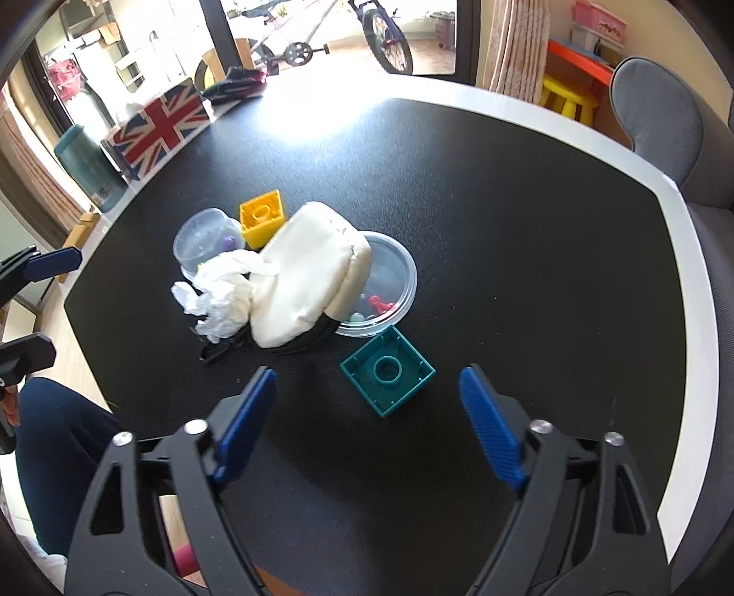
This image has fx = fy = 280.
Could you estimate how far point (377, 148) is from the camera? 23 centimeters
How much farther into the scene does point (127, 327) lie than point (293, 290)? 5 centimeters
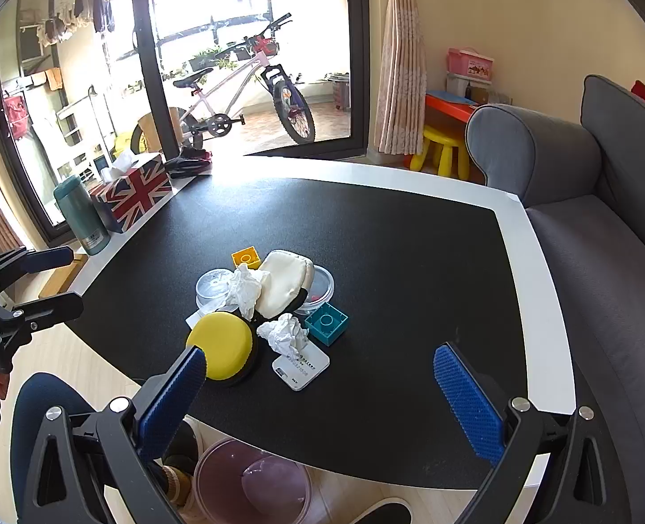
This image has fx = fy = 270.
Could you estimate how far point (239, 132) is from the camera? 156 centimeters
How much farther into the scene does point (359, 219) lie than point (423, 383)? 18 centimeters
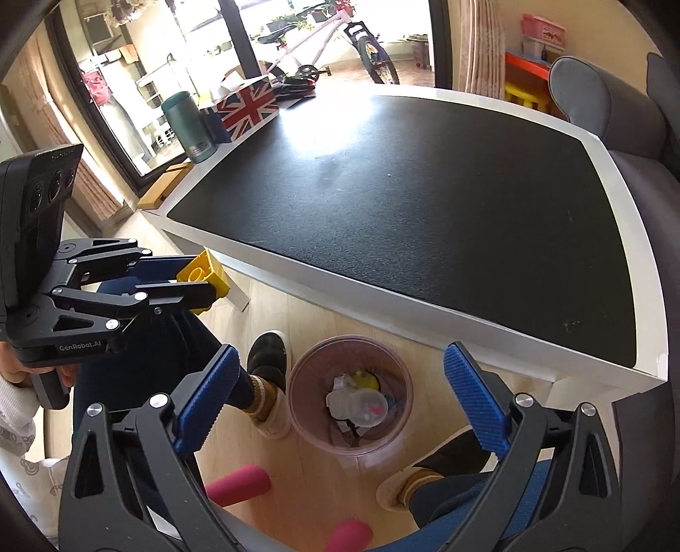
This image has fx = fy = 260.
Could you estimate how far point (434, 325) is from the camera? 21 centimeters
How much farther into the scene does point (187, 181) lie than point (177, 346)? 15 centimeters
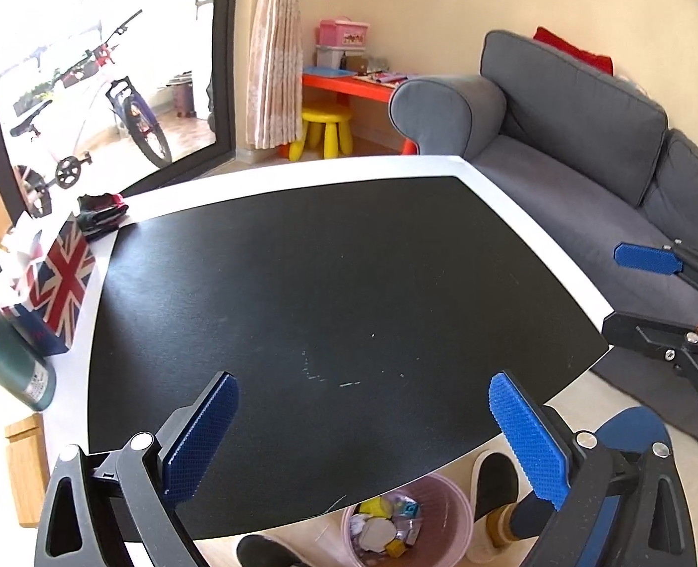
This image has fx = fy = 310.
Could you estimate how far point (351, 102) is from the camera? 152 centimeters
How much farther into the scene does point (303, 91) lie than point (328, 551)? 86 centimeters
